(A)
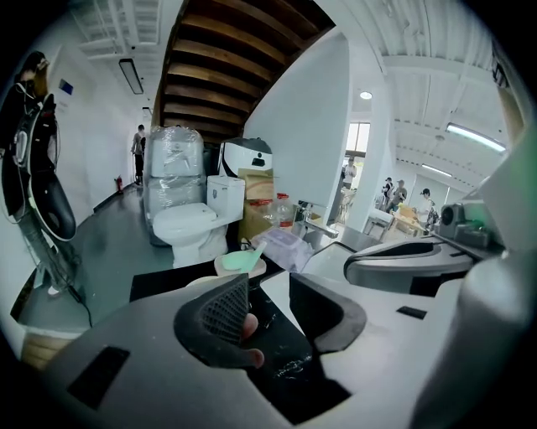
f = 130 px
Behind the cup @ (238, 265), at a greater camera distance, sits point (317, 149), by 76.5cm.
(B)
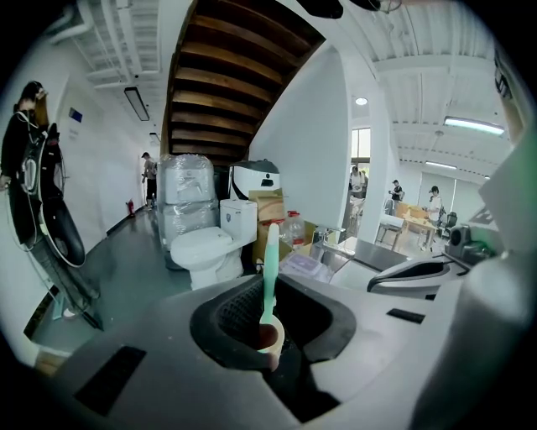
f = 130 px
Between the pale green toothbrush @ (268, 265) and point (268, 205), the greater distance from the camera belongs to point (268, 205).
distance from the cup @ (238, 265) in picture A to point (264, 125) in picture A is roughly 180.6cm
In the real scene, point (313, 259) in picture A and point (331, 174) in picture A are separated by 88.0cm, point to point.
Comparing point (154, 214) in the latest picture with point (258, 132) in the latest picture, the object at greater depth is point (154, 214) in the latest picture.
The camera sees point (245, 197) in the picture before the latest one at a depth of 105.8cm.
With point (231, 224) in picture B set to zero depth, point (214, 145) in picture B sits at 89.7cm.
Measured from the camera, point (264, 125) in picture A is 152.5cm away.
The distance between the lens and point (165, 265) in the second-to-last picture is 86.5cm.
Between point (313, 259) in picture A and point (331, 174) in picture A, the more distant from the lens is point (331, 174) in picture A.
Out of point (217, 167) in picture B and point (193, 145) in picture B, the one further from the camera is point (217, 167) in picture B.
